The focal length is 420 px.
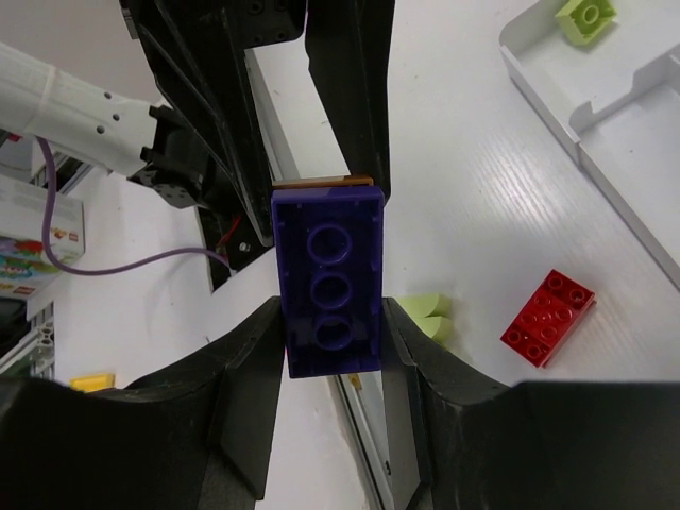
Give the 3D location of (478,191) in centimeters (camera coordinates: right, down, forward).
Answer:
(11.7, -5.4, 37.6)

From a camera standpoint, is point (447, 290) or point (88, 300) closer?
point (447, 290)

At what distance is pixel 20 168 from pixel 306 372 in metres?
1.285

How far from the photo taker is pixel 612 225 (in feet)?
1.022

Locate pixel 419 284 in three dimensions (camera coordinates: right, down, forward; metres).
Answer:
(0.064, 0.030, 0.384)

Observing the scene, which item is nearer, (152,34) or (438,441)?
(438,441)

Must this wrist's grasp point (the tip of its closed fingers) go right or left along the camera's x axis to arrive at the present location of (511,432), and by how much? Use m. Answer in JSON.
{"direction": "right", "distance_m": 0.019}

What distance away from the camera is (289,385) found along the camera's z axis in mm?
426

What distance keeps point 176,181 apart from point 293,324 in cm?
34.8

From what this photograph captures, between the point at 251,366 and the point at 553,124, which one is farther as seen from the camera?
the point at 553,124

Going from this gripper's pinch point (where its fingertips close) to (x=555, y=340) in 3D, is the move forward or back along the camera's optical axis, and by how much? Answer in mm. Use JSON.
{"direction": "forward", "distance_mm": 132}

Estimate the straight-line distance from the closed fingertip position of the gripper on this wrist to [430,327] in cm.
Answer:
20.4

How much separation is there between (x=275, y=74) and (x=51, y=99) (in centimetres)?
30.2

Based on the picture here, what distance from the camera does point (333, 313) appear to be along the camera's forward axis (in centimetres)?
13.3

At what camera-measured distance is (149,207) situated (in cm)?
65.7

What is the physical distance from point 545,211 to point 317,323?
27.5 cm

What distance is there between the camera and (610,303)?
0.300m

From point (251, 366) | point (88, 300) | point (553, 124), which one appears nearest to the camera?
point (251, 366)

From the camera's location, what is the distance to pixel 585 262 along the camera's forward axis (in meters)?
0.315

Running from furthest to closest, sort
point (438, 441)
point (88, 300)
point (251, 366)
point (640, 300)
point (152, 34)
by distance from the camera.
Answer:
point (88, 300)
point (640, 300)
point (152, 34)
point (251, 366)
point (438, 441)

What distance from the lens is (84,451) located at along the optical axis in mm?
41

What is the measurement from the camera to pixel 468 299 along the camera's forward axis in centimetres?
35.6

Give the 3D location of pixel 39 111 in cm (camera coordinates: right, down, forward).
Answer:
(-25.5, -11.6, 34.0)

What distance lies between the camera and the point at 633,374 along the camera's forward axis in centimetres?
28.2

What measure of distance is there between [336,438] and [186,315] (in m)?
0.275

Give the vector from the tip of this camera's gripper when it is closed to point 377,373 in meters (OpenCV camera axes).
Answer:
(0.032, 0.093, 0.237)

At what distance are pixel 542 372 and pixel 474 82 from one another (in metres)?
0.276
